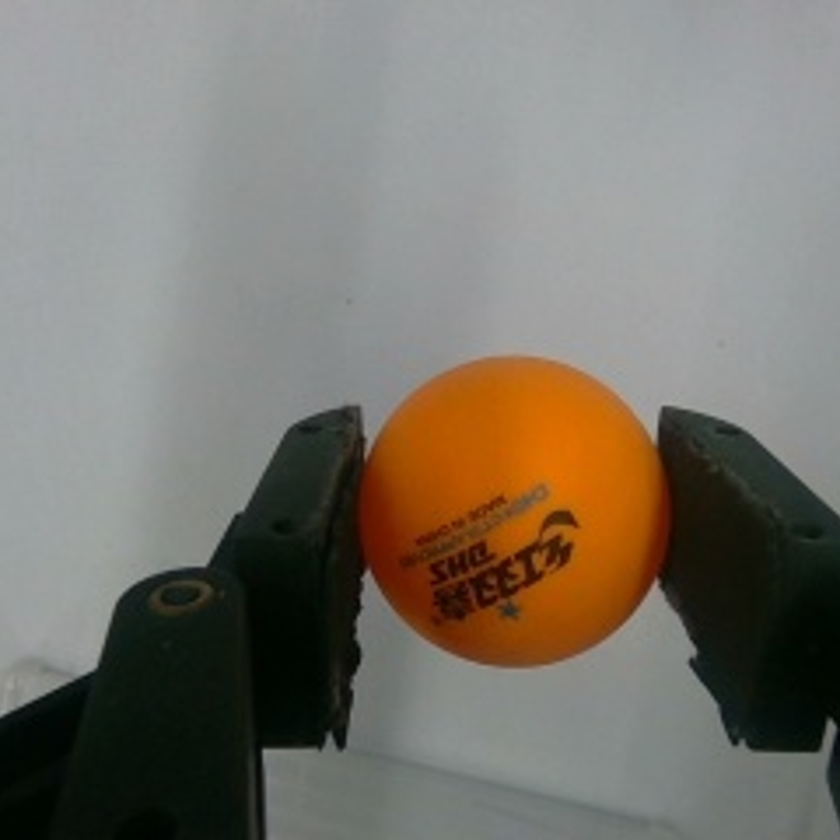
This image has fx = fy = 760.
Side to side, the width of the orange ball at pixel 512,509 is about 0.034 metres.
